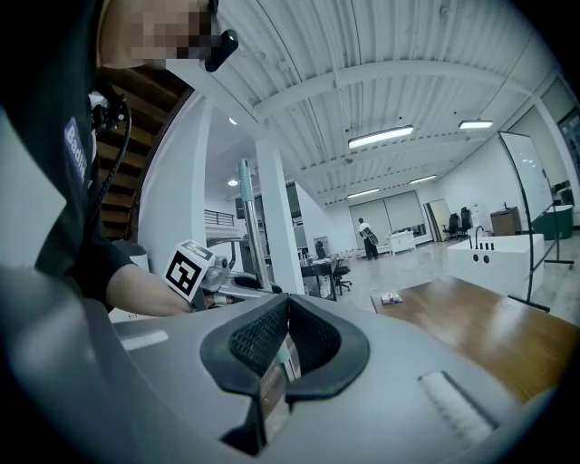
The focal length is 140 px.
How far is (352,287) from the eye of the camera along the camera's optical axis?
8.916 feet

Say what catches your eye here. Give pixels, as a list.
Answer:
- mop pole [248,227]

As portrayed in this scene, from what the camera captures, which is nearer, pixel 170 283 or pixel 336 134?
pixel 170 283

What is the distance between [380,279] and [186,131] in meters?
4.115

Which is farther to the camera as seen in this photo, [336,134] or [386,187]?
[386,187]

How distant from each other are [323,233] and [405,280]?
10.530 ft

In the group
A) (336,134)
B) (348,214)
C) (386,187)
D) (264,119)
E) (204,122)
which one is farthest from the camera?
(348,214)

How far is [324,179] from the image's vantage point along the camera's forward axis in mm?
3797

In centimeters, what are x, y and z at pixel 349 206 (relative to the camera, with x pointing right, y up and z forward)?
(214.8, 71.1, 475.9)

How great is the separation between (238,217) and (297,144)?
163.7 centimetres

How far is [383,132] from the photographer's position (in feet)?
5.336

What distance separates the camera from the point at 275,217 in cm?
146.3

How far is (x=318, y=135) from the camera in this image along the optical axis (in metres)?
2.058

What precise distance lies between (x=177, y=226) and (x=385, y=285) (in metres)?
3.331

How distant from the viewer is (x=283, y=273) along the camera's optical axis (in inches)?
54.22

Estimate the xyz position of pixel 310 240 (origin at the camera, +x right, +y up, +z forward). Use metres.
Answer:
(0.770, -0.583, 5.261)

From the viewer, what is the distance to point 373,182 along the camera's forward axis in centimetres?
403.7

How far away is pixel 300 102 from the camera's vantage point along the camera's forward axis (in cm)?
141.7
